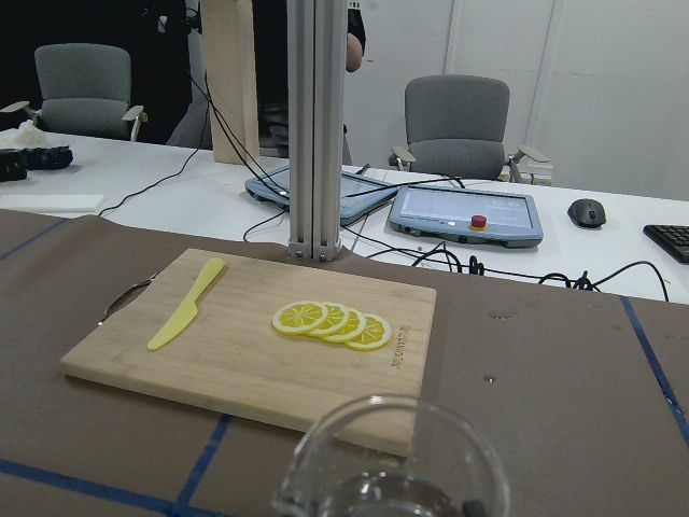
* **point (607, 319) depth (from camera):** 23 inches
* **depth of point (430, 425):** 17 inches
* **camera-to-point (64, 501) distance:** 14 inches
